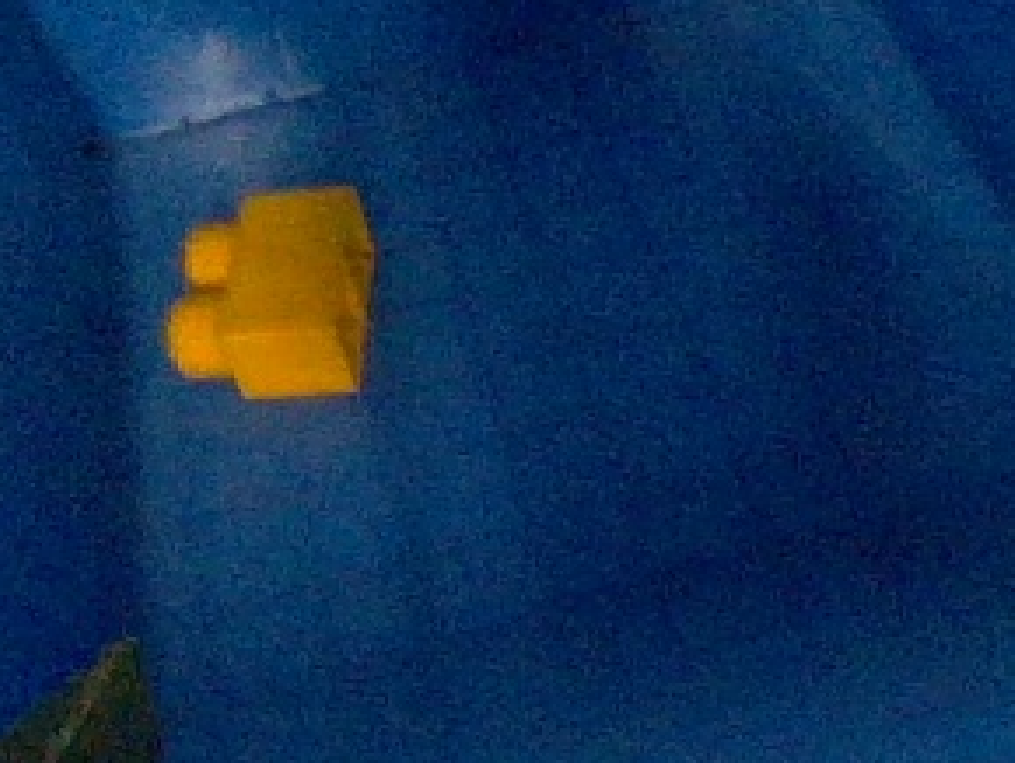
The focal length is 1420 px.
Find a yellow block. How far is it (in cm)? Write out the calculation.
Position in the image: (285, 288)
Endpoints: (271, 194), (271, 400)
Apparent size = 400 - 194 = 206 px
Physical size ≈ 7.0 cm
Distance from the camera = focal length * physical size / apparent size = 1420 * 7.0 / 206 = 48.3 cm
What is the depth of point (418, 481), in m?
0.433
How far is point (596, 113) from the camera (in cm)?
52.4
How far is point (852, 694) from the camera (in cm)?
37.5
